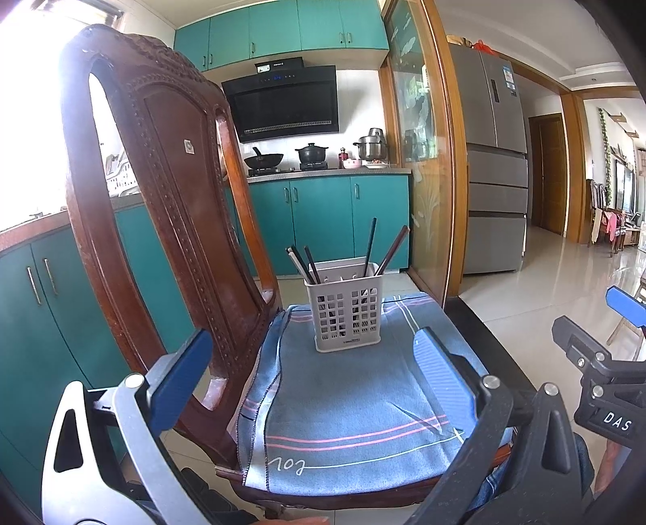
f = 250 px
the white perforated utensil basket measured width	13.2 centimetres.
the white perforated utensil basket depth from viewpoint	44.3 centimetres.
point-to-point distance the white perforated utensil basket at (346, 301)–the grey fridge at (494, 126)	183.4 centimetres.
